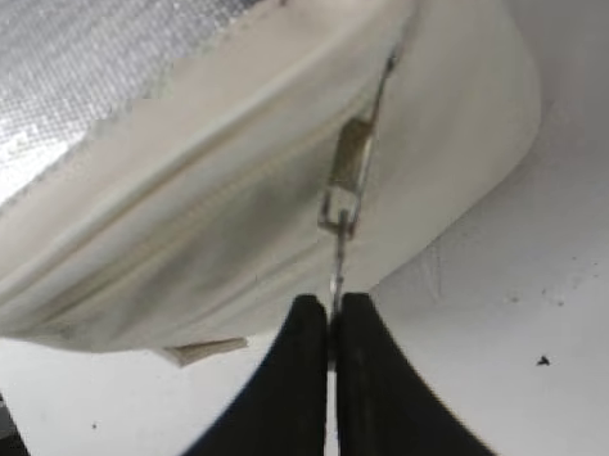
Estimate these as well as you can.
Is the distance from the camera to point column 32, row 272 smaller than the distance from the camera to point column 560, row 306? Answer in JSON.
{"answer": true}
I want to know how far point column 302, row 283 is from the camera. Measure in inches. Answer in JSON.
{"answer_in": 6.7}
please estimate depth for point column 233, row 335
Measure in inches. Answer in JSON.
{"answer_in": 7.6}
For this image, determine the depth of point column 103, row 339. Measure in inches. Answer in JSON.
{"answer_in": 5.3}
